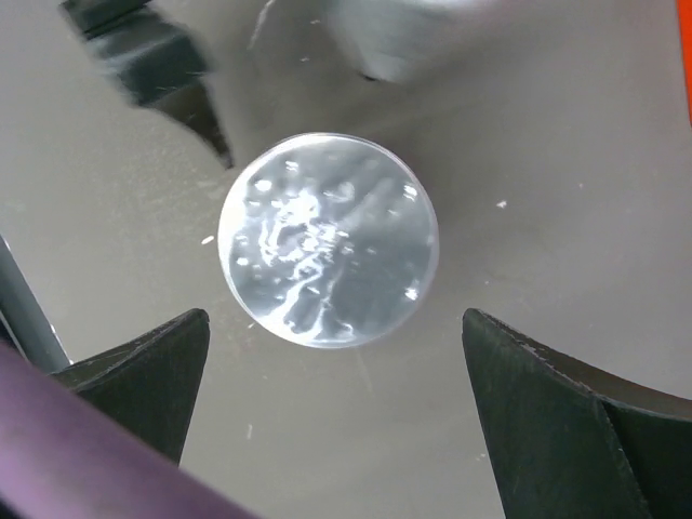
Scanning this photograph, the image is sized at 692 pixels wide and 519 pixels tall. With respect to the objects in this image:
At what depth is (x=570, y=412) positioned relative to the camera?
0.266 feet

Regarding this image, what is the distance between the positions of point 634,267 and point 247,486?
308 millimetres

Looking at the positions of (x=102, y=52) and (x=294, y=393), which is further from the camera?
(x=294, y=393)

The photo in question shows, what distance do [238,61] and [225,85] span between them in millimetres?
16

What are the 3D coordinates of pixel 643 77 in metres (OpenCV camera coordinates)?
(0.181, -0.113, 0.254)

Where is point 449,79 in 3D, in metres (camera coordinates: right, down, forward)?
(0.061, -0.109, 0.250)

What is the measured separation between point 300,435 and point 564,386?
244 mm

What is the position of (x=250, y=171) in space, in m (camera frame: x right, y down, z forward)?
(-0.035, -0.034, 0.156)

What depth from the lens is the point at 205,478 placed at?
0.986ft

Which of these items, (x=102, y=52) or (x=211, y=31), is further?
(x=211, y=31)

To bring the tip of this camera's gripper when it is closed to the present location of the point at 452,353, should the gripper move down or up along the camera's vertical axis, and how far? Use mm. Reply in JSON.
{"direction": "down", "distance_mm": 41}

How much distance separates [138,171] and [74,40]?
0.258 ft

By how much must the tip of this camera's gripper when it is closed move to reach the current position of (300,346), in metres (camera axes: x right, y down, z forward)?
(-0.027, 0.035, 0.133)

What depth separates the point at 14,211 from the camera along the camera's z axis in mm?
257

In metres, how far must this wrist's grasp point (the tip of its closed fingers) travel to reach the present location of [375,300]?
0.023

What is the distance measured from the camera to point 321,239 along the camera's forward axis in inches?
6.35

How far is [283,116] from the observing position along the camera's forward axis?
251mm

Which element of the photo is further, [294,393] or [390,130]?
[294,393]

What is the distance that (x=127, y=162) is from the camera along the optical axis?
253 mm

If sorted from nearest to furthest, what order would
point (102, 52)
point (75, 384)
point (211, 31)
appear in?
point (75, 384) → point (102, 52) → point (211, 31)

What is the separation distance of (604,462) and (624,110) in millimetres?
259

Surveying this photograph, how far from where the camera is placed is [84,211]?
0.847ft

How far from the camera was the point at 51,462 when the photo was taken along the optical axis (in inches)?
2.63

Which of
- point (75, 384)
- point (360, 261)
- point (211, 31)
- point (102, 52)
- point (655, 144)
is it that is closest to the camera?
point (75, 384)

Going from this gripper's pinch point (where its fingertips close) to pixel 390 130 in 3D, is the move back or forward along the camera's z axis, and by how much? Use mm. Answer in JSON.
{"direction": "forward", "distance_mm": 106}

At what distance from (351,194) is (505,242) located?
0.153m

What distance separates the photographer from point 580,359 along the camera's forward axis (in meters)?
0.292
